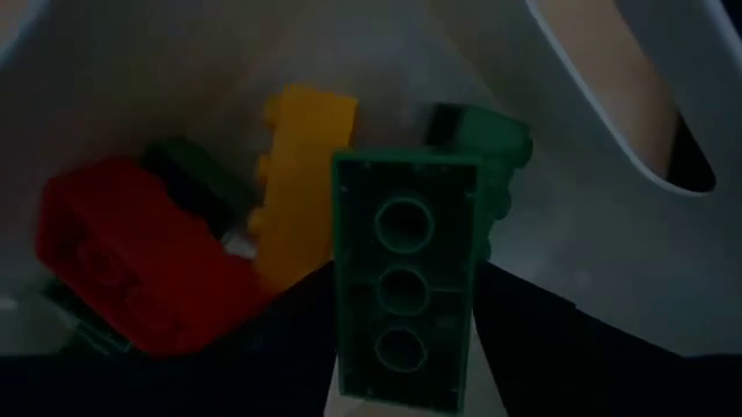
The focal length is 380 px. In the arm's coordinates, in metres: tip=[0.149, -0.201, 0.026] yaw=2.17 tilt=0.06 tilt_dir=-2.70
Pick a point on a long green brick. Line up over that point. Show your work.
Long green brick: at (404, 289)
Going straight down, the gripper lands at: (410, 274)
Offset right in the picture ≈ -0.004 m
Offset up in the picture ≈ 0.004 m
Picture right, in the arm's axes = (cos(yaw), sin(yaw)) = (cos(2.17), sin(2.17)) = (-0.564, 0.826)
Picture up, in the arm's axes = (-sin(yaw), cos(yaw)) = (-0.826, -0.564)
Move = offset right · picture right + offset up · picture up = -0.004 · (-0.564, 0.826) + 0.004 · (-0.826, -0.564) = (-0.001, -0.006) m
Target = tip + move = (0.149, -0.201) + (-0.001, -0.006) = (0.148, -0.207) m
Distance to move = √((-0.001)² + (-0.006)²) = 0.006 m
Lined up to begin with (within 0.02 m)? 0.006 < 0.02, so yes
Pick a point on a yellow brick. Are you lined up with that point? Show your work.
Yellow brick: at (299, 174)
Going straight down, the gripper lands at: (410, 274)
Offset right in the picture ≈ -0.031 m
Offset up in the picture ≈ 0.029 m
Picture right, in the arm's axes = (cos(yaw), sin(yaw)) = (cos(2.17), sin(2.17)) = (-0.564, 0.826)
Picture up, in the arm's axes = (-sin(yaw), cos(yaw)) = (-0.826, -0.564)
Move = offset right · picture right + offset up · picture up = -0.031 · (-0.564, 0.826) + 0.029 · (-0.826, -0.564) = (-0.006, -0.042) m
Target = tip + move = (0.149, -0.201) + (-0.006, -0.042) = (0.143, -0.243) m
Distance to move = √((-0.006)² + (-0.042)²) = 0.042 m
Lined up (within 0.02 m)? 0.042 ≥ 0.02, so no
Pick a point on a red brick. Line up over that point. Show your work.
Red brick: at (128, 272)
Going straight down, the gripper lands at: (410, 274)
Offset right in the picture ≈ -0.071 m
Offset up in the picture ≈ 0.008 m
Picture right, in the arm's axes = (cos(yaw), sin(yaw)) = (cos(2.17), sin(2.17)) = (-0.564, 0.826)
Picture up, in the arm's axes = (-sin(yaw), cos(yaw)) = (-0.826, -0.564)
Move = offset right · picture right + offset up · picture up = -0.071 · (-0.564, 0.826) + 0.008 · (-0.826, -0.564) = (0.033, -0.063) m
Target = tip + move = (0.149, -0.201) + (0.033, -0.063) = (0.182, -0.264) m
Distance to move = √(0.033² + (-0.063)²) = 0.071 m
Lined up to begin with (within 0.02 m)? 0.071 ≥ 0.02, so no
